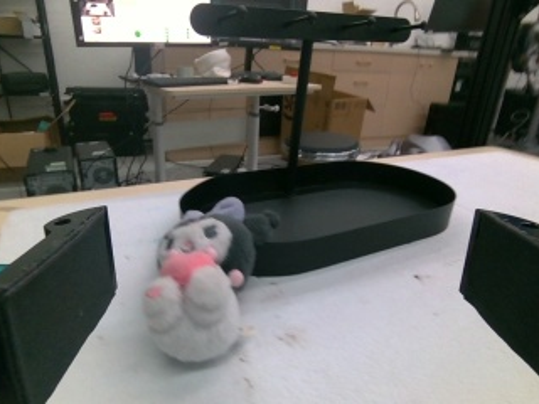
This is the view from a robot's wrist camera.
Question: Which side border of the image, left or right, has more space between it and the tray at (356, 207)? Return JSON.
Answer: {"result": "left"}

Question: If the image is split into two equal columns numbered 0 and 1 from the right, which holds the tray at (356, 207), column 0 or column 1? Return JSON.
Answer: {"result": "column 0"}

